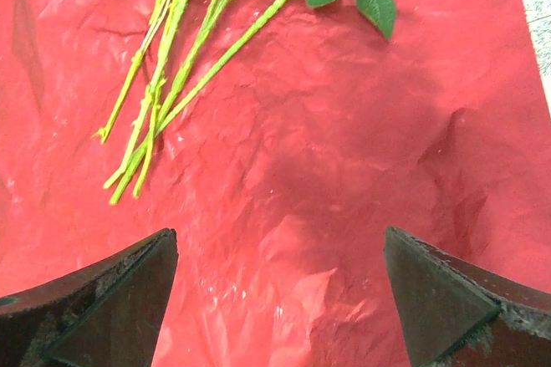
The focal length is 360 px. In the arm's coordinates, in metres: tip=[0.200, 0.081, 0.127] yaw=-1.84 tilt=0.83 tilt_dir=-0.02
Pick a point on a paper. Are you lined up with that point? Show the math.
Paper: at (301, 171)
Spot straight below the gripper: (324, 205)
Offset right in the picture ≈ -0.018 m
Offset up in the picture ≈ 0.024 m
Picture right, in the arm's axes = (cos(yaw), sin(yaw)) = (cos(-1.84), sin(-1.84)) = (-0.266, -0.964)
Picture up, in the arm's axes = (-sin(yaw), cos(yaw)) = (0.964, -0.266)
Move = offset right · picture right + offset up · picture up = -0.018 · (-0.266, -0.964) + 0.024 · (0.964, -0.266) = (0.028, 0.011) m
New position = tip + move = (0.200, 0.081) + (0.028, 0.011) = (0.228, 0.092) m
Distance to move = √(0.028² + 0.011²) = 0.030 m
Lined up (within 0.02 m)? 0.030 ≥ 0.02, so no
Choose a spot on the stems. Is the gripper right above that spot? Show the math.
Stems: at (153, 96)
Spot straight below the gripper: (324, 205)
Offset right in the picture ≈ -0.129 m
Offset up in the picture ≈ 0.082 m
Picture right, in the arm's axes = (cos(yaw), sin(yaw)) = (cos(-1.84), sin(-1.84)) = (-0.266, -0.964)
Picture up, in the arm's axes = (-sin(yaw), cos(yaw)) = (0.964, -0.266)
Move = offset right · picture right + offset up · picture up = -0.129 · (-0.266, -0.964) + 0.082 · (0.964, -0.266) = (0.113, 0.103) m
New position = tip + move = (0.200, 0.081) + (0.113, 0.103) = (0.313, 0.184) m
Distance to move = √(0.113² + 0.103²) = 0.153 m
Lined up (within 0.02 m)? 0.153 ≥ 0.02, so no
